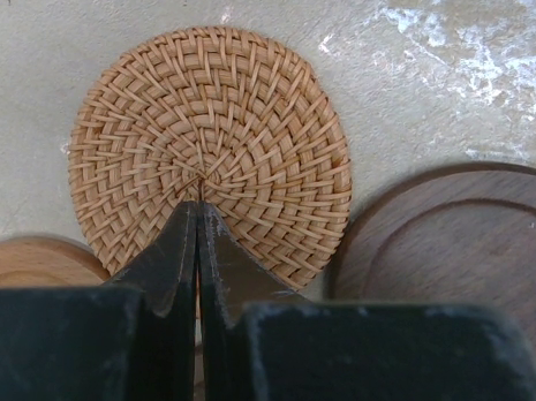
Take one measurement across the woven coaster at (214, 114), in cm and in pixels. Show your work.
Real span ≈ 9.3 cm
Edge pixels: (71, 143), (348, 164)
Apparent span = √((348 − 71)² + (164 − 143)²) = 278 px
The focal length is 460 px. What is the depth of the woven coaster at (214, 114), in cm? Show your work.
Depth = focal length × real span / apparent span = 460 × 9.3 / 278 = 15.4 cm
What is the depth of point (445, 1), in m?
0.135
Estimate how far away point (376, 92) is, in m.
0.142
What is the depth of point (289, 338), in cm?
3.2
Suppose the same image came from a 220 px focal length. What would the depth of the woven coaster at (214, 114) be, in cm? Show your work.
Depth = focal length × real span / apparent span = 220 × 9.3 / 278 = 7.4 cm
